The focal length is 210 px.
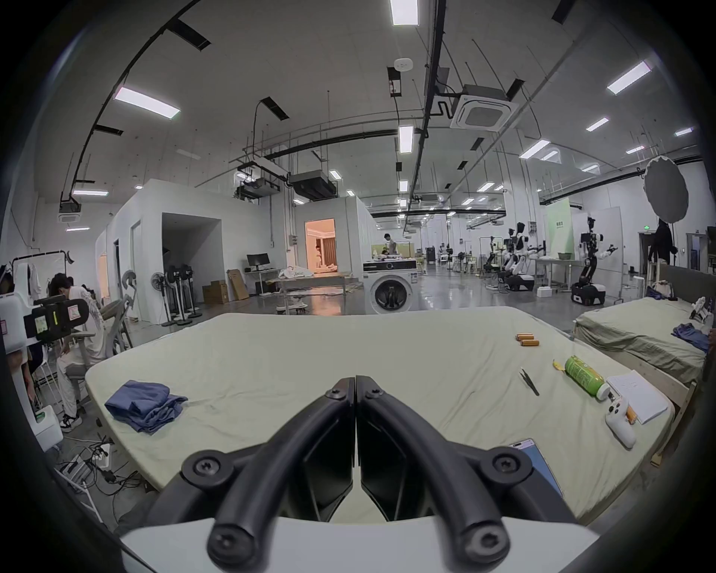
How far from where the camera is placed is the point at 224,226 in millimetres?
5089

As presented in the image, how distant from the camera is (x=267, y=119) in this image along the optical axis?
15.217ft

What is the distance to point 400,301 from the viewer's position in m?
2.345

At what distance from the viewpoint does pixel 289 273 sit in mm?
2466

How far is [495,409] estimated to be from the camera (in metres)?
0.348

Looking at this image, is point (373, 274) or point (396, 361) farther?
point (373, 274)

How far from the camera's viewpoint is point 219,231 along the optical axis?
16.359ft

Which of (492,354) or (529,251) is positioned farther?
(529,251)

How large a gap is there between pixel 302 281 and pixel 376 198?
25.240 feet

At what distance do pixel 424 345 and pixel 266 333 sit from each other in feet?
2.475

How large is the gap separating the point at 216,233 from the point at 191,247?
1.297 meters

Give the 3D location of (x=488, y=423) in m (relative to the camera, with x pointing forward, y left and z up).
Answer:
(0.317, -0.262, -0.275)

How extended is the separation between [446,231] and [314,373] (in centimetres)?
856.2

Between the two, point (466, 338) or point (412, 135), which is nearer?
point (466, 338)

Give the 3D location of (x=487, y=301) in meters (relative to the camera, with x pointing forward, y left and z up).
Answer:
(3.454, -2.380, -0.277)

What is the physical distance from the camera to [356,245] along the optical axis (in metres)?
7.200

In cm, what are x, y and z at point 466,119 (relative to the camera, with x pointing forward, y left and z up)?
(263.6, -189.8, 295.0)

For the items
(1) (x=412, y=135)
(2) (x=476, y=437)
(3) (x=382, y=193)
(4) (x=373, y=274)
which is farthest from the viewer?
(3) (x=382, y=193)

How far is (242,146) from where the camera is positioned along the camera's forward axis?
572.1cm

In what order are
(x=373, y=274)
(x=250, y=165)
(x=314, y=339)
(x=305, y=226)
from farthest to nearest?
(x=305, y=226) > (x=250, y=165) > (x=373, y=274) > (x=314, y=339)

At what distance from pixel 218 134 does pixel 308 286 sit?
6674 mm

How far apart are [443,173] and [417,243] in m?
3.625
